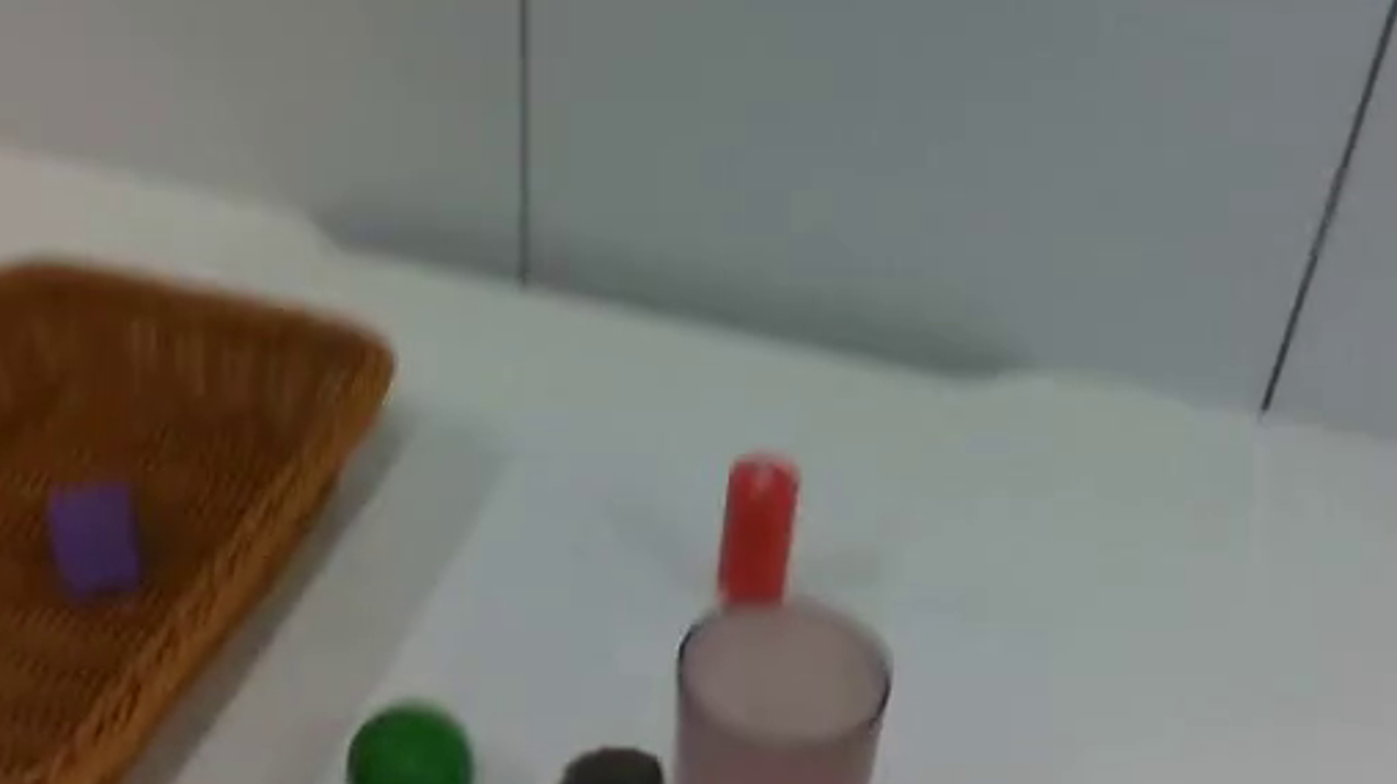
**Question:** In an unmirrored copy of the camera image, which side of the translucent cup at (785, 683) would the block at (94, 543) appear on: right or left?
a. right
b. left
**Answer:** b

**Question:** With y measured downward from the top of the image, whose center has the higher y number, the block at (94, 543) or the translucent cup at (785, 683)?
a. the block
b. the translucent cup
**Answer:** b

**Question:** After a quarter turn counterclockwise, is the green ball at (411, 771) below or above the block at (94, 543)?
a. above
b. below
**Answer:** a

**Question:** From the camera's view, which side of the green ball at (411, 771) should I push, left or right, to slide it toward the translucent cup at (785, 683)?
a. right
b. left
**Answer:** b

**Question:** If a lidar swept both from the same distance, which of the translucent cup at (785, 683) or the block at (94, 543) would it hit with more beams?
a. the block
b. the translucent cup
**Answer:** b

